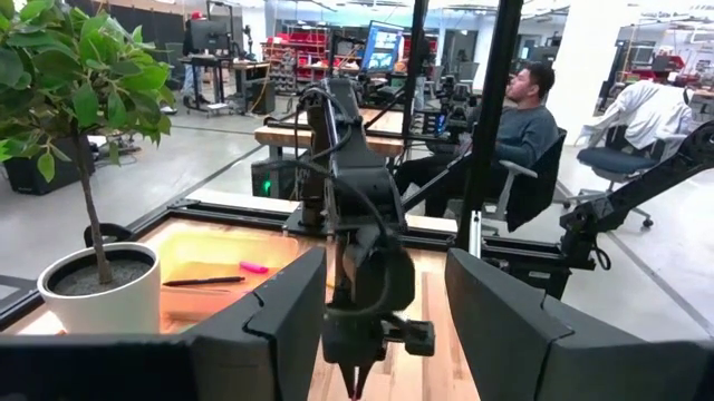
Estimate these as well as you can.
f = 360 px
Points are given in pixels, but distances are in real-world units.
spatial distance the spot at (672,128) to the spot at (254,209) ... 348 cm
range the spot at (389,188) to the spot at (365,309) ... 12 cm
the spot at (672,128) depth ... 289 cm
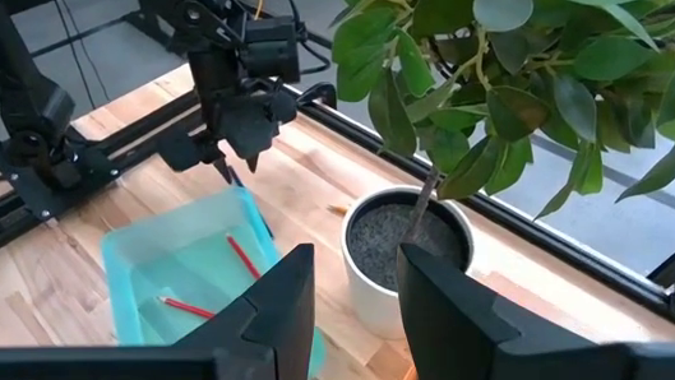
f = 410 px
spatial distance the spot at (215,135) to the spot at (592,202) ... 174 cm
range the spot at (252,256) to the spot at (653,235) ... 175 cm
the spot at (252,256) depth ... 55 cm
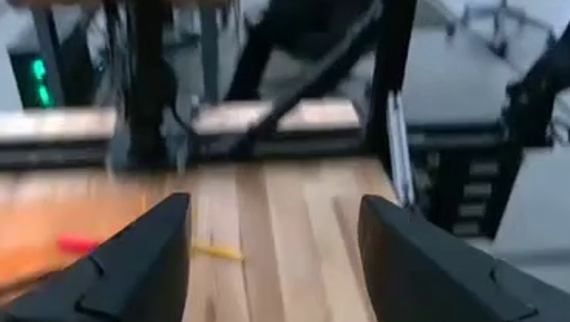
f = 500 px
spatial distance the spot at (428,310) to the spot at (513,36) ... 388 cm
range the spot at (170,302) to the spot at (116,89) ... 67 cm
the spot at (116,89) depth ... 71 cm
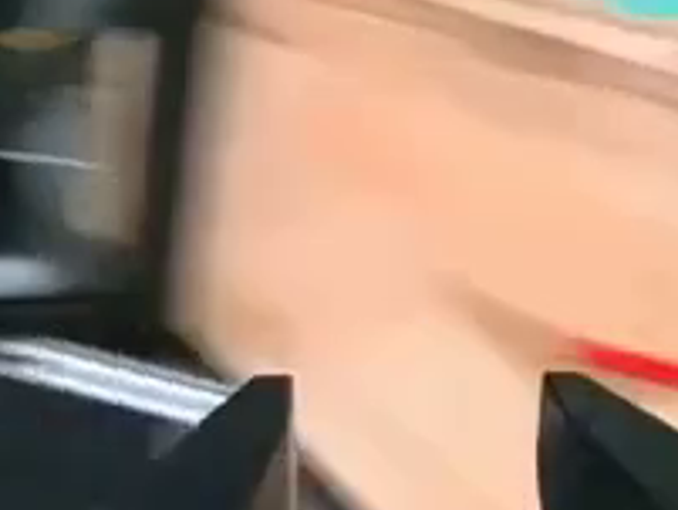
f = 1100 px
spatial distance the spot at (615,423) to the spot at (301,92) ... 46 cm
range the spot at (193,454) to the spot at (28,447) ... 57 cm
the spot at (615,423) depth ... 9 cm
